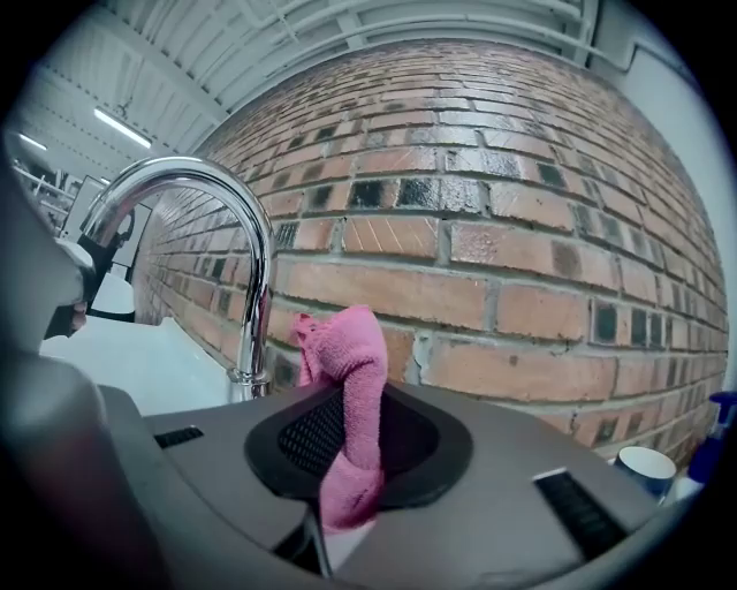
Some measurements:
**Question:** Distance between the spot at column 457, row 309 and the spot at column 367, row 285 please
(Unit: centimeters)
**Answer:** About 9.4 centimeters.

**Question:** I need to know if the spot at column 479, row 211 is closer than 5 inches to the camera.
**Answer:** No.

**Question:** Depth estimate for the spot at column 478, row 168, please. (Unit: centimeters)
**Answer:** About 16.8 centimeters.

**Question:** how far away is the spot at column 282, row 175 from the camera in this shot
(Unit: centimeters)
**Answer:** About 28.1 centimeters.

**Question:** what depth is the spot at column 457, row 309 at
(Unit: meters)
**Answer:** About 0.153 meters.

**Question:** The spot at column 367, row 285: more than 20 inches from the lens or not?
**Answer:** No.

